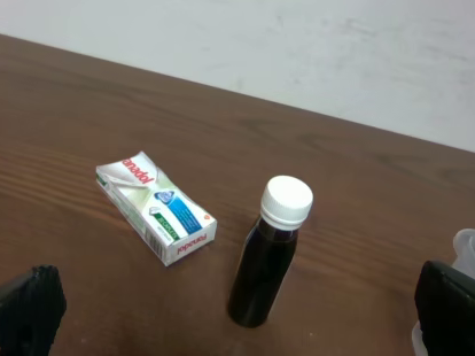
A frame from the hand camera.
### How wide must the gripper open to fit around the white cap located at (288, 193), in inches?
The real width of the white cap located at (288, 193) is roughly 1.1 inches.

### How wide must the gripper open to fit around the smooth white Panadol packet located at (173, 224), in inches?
The real width of the smooth white Panadol packet located at (173, 224) is roughly 1.9 inches.

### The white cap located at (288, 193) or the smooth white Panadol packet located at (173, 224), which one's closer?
Between the smooth white Panadol packet located at (173, 224) and the white cap located at (288, 193), the one closer to the camera is the white cap.

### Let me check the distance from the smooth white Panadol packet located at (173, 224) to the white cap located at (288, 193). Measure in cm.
The straight-line distance between the smooth white Panadol packet located at (173, 224) and the white cap located at (288, 193) is 11.2 centimeters.

